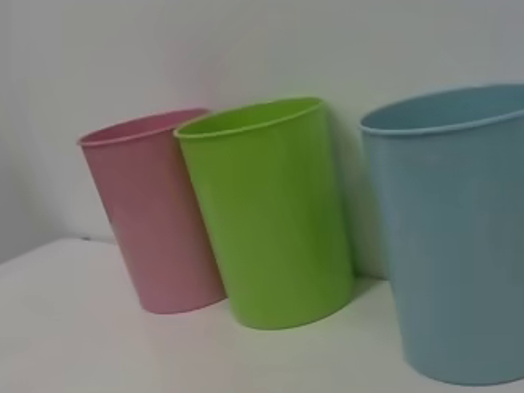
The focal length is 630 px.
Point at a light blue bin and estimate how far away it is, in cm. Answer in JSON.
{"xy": [471, 207], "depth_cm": 46.0}
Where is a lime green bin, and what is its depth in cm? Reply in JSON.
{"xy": [268, 196], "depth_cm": 62.5}
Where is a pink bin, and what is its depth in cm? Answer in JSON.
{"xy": [145, 185], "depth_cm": 69.9}
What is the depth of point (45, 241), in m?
1.230
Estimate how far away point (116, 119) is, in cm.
92.3
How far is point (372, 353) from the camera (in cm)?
61.1
